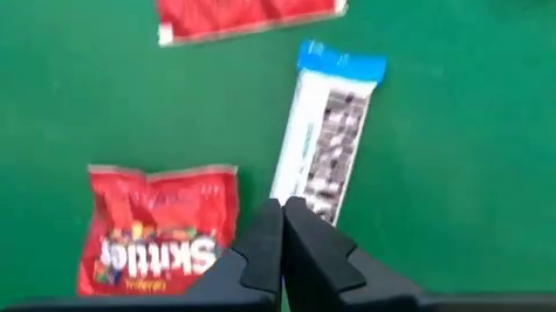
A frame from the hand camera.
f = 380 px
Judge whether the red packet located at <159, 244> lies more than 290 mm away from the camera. no
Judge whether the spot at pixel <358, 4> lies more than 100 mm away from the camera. yes
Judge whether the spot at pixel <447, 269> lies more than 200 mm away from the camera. no
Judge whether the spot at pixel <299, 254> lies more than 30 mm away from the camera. yes
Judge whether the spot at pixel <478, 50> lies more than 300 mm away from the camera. no
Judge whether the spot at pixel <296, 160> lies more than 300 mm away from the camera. no
